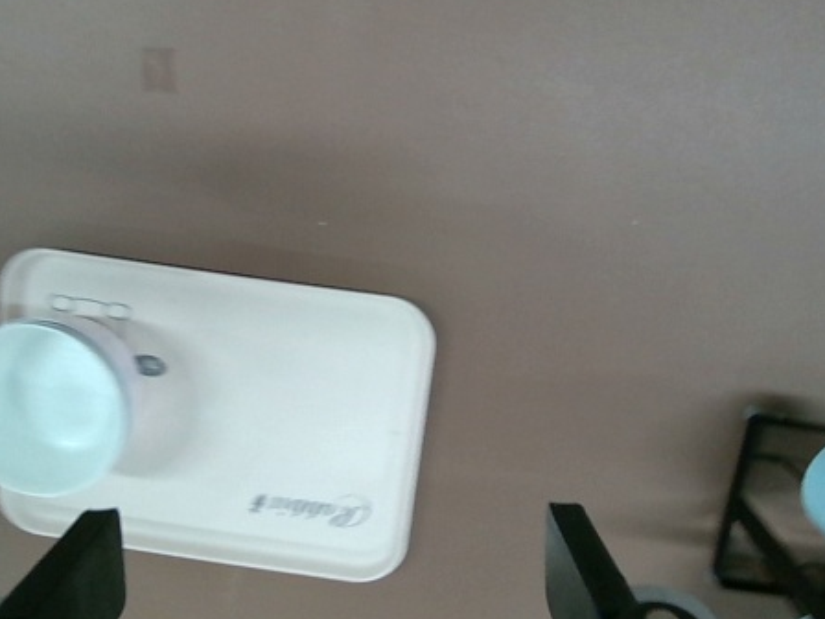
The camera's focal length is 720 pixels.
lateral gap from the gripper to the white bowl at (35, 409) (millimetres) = left by 239
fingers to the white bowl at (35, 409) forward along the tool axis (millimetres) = 337
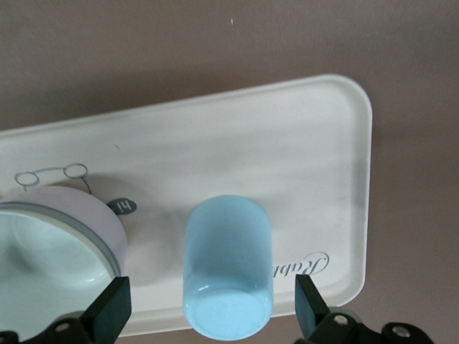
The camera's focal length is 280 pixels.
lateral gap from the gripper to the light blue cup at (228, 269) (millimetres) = right by 8
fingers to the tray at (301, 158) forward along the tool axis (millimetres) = 57
